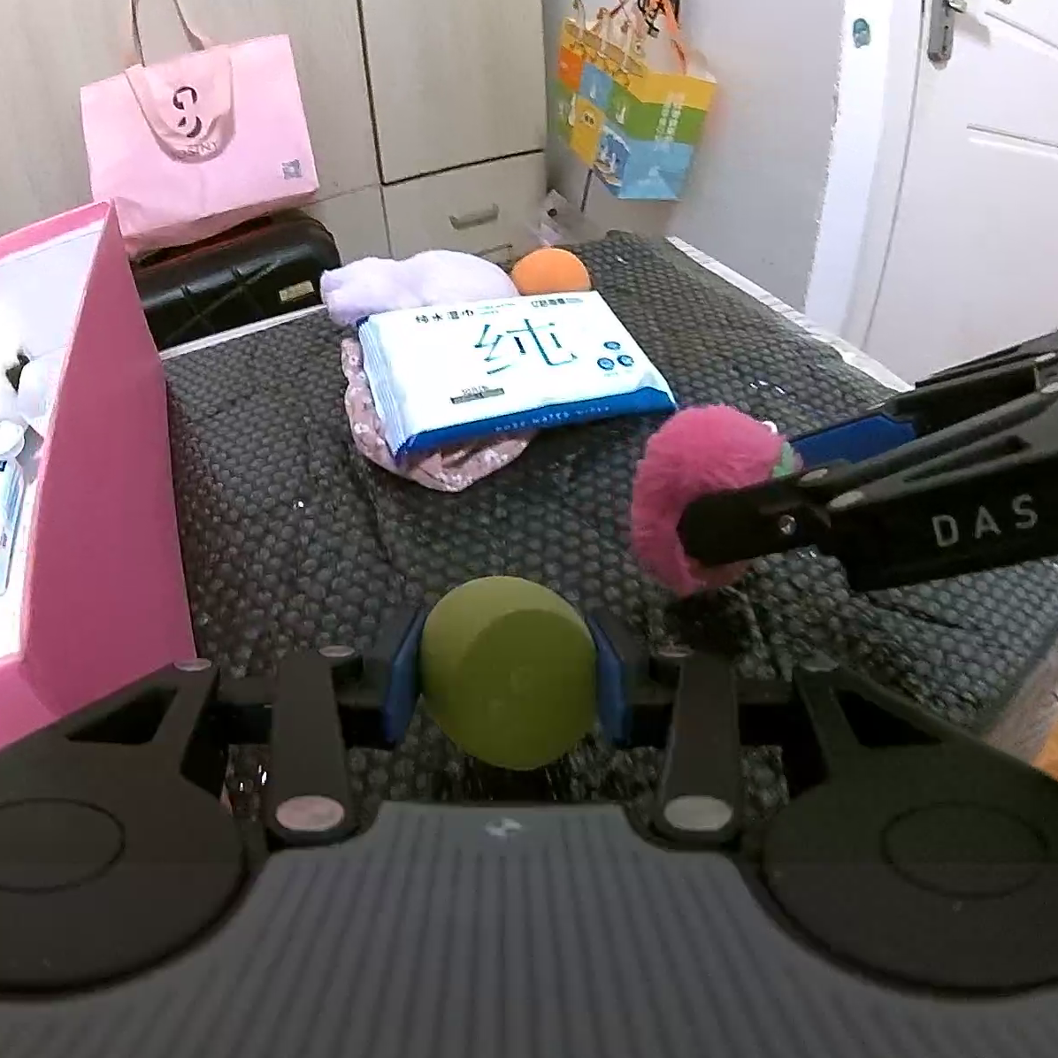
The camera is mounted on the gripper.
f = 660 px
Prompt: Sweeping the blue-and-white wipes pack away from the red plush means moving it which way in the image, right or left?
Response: Left.

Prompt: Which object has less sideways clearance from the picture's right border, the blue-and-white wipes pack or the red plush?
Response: The red plush.

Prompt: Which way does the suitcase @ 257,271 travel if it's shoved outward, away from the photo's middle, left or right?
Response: Left.

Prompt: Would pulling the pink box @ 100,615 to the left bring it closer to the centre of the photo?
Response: No.

